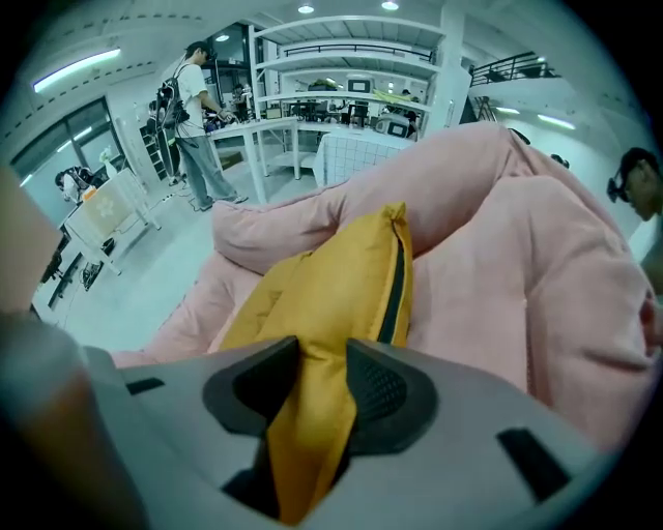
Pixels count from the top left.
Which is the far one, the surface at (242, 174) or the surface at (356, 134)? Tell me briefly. The surface at (242, 174), by depth.
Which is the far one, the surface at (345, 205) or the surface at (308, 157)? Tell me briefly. The surface at (308, 157), by depth.
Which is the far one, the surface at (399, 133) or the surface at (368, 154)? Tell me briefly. The surface at (399, 133), by depth.
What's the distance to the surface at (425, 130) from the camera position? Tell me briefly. It's roughly 1.30m from the lens.
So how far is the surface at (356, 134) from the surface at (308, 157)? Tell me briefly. About 1.07m, straight-line.
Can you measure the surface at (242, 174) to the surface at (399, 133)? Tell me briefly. roughly 2.10m
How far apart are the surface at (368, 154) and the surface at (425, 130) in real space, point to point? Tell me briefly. 1.29m or so.
